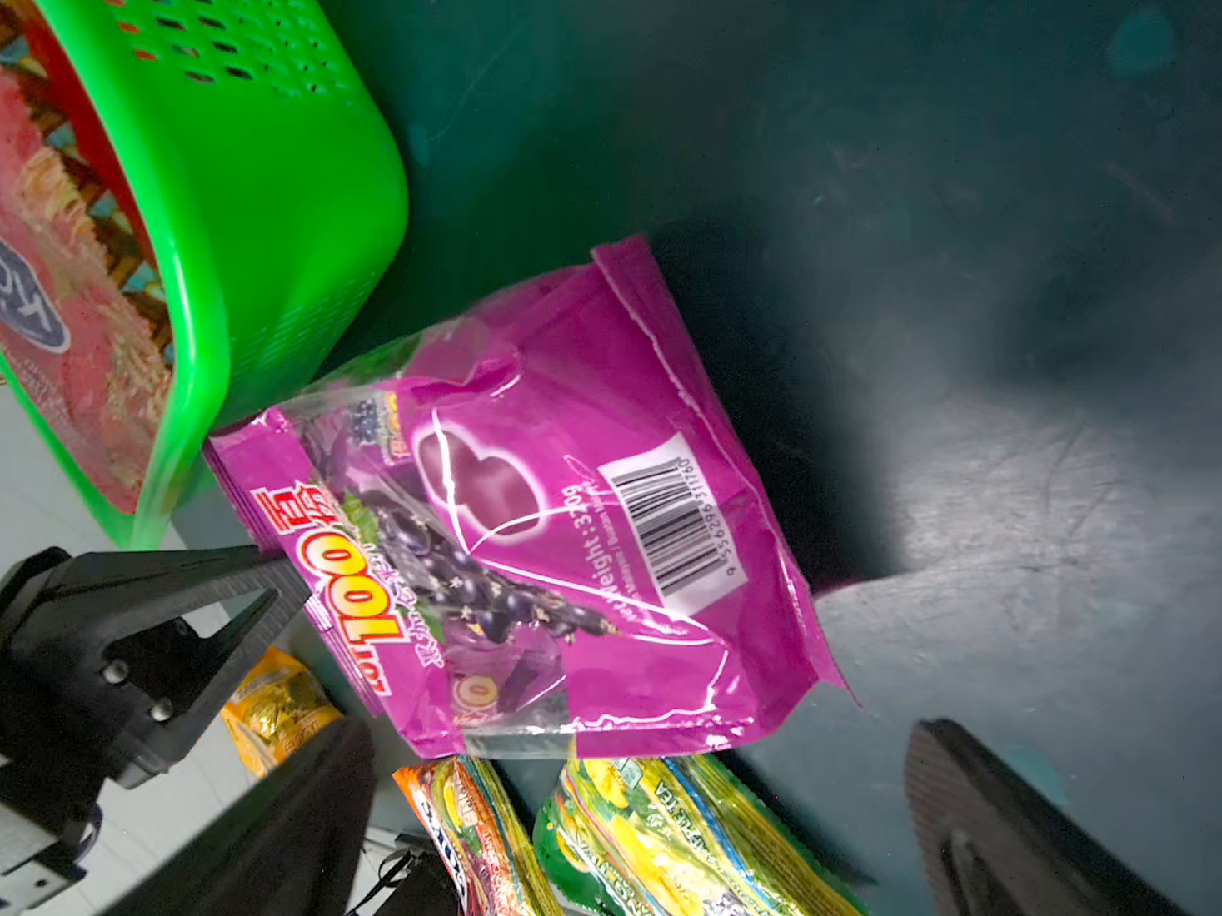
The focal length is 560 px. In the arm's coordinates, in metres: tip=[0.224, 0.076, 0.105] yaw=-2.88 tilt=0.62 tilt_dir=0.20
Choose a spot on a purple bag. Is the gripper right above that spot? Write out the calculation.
Purple bag: pixel (508, 495)
Spot straight below the gripper: (767, 565)
Offset right in the image ≈ -0.052 m
Offset up in the image ≈ 0.019 m
Image right, in the arm's axes = (cos(yaw), sin(yaw)) = (cos(-2.88), sin(-2.88)) = (-0.966, -0.259)
Image up, in the arm's axes = (-sin(yaw), cos(yaw)) = (0.259, -0.966)
Move = offset right * image right + offset up * image up = -0.052 * (-0.966, -0.259) + 0.019 * (0.259, -0.966) = (0.055, -0.005) m
Target = tip + move = (0.224, 0.076) + (0.055, -0.005) = (0.279, 0.071) m
Distance to move = sqrt(0.055^2 + (-0.005)^2) = 0.055 m
Lined up (within 0.02 m)? 0.055 >= 0.02, so no
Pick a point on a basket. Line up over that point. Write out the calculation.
Basket: pixel (247, 130)
Spot straight below the gripper: (767, 565)
Offset right in the image ≈ -0.153 m
Offset up in the image ≈ 0.094 m
Image right, in the arm's axes = (cos(yaw), sin(yaw)) = (cos(-2.88), sin(-2.88)) = (-0.966, -0.259)
Image up, in the arm's axes = (-sin(yaw), cos(yaw)) = (0.259, -0.966)
Move = offset right * image right + offset up * image up = -0.153 * (-0.966, -0.259) + 0.094 * (0.259, -0.966) = (0.172, -0.051) m
Target = tip + move = (0.224, 0.076) + (0.172, -0.051) = (0.396, 0.025) m
Distance to move = sqrt(0.172^2 + (-0.051)^2) = 0.179 m
Lined up before the move (within 0.02 m)? 0.179 >= 0.02, so no
